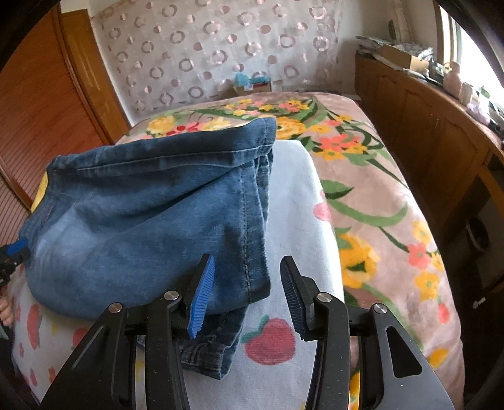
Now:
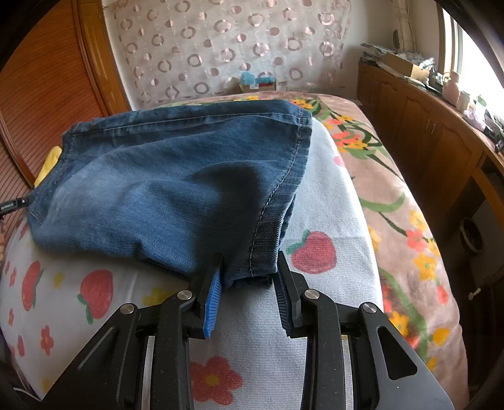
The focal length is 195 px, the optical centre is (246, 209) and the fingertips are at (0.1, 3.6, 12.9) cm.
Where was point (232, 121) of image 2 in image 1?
[186, 161]
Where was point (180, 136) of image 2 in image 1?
[140, 181]
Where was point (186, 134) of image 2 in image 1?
[144, 179]
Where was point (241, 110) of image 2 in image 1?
[194, 149]
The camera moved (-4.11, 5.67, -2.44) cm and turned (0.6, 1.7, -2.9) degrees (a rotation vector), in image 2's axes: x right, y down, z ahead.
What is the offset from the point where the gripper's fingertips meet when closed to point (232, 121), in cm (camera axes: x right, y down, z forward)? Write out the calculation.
In image 1: (186, 161)
Lens distortion: small
Without the rotation = (186, 161) rotated by (-0.6, -1.7, 2.9) degrees = (182, 160)
Disparity in x = 182 - 232 = -50 px
Pixels from centre = 182 - 246 = -64 px
Depth = (focal length * move right - pixels from centre * move ahead) / disparity = (195 * (-4.11) - (-64) * (-2.44)) / (-50) = (-801.45 - 156.16) / (-50) = -957.61 / (-50) = 19.2 cm
Right of the camera ~ -1.5 cm
Down from the camera ~ -9.3 cm
From the fingertips = (right, down, depth) - fingertips = (-1.5, -9.3, 19.2) - (0.1, 3.6, 12.9) = (-1.6, -12.9, 6.3) cm
Would closing now pinch that exact spot? no
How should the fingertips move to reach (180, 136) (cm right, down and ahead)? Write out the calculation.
In image 1: (140, 181)
Lens distortion: too large to triangulate
Depth ~ 19.1 cm
Right of the camera ~ -7.1 cm
Down from the camera ~ -7.8 cm
From the fingertips = (right, down, depth) - fingertips = (-7.1, -7.8, 19.1) - (0.1, 3.6, 12.9) = (-7.2, -11.4, 6.2) cm
Would closing now pinch that exact spot? no
